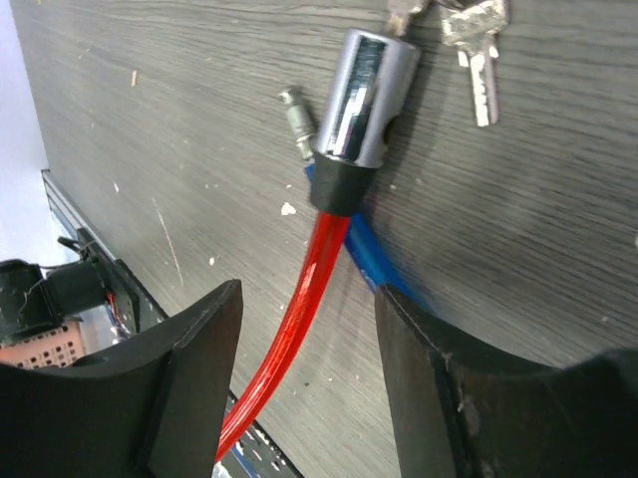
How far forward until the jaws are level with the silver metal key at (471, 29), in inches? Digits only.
1.6
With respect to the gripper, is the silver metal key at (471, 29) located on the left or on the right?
right
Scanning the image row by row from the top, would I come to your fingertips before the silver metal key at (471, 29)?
no
